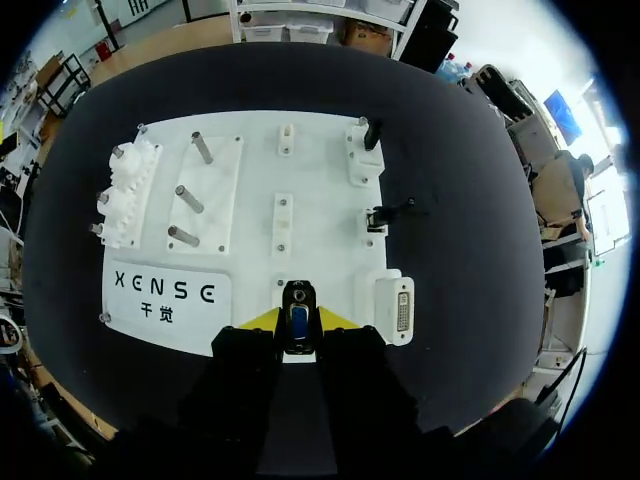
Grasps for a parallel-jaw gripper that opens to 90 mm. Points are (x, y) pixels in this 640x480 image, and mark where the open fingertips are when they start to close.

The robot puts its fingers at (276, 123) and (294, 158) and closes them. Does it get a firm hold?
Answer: Yes

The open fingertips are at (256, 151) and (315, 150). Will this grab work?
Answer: No

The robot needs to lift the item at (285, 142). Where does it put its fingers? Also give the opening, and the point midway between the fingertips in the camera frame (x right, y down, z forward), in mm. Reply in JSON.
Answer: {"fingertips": [[268, 141], [304, 142]], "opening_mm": 35, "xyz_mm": [-22, -92, 198]}

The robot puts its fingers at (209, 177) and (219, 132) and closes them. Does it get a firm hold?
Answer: Yes

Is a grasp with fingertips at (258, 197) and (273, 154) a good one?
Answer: No

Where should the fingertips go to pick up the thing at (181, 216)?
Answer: [[169, 145], [247, 154]]

